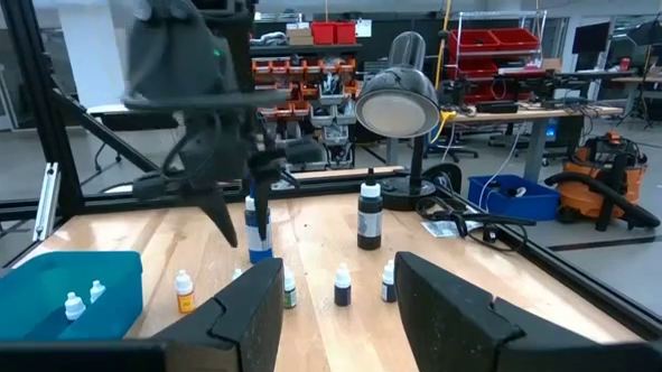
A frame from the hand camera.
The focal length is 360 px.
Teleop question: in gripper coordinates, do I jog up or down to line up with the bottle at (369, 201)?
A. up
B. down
B
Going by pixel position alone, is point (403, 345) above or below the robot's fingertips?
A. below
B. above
A
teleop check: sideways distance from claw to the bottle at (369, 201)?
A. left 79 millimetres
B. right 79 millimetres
B
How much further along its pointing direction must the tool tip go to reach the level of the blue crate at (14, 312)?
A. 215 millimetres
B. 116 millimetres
A
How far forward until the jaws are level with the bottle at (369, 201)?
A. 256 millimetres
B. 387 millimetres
B
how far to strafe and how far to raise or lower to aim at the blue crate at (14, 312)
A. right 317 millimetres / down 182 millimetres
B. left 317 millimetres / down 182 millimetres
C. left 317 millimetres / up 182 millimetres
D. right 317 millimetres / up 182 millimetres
B
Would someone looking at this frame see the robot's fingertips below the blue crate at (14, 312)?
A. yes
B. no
B
